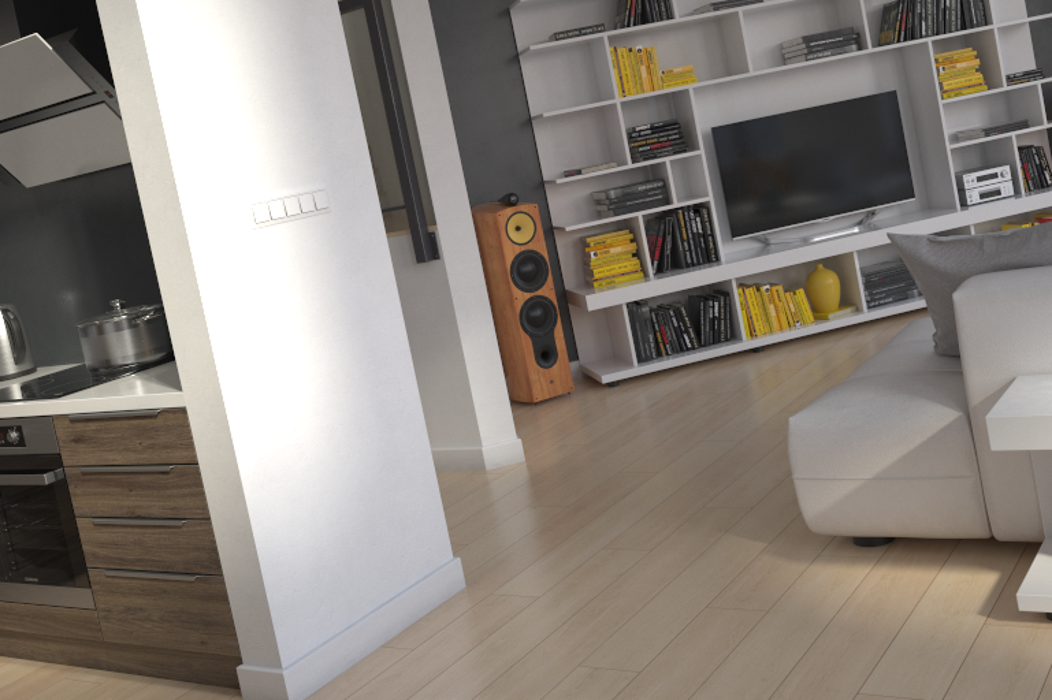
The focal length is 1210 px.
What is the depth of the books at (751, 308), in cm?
651.5
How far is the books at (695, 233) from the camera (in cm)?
656.5
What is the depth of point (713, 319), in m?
6.458
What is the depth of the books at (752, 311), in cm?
651.9
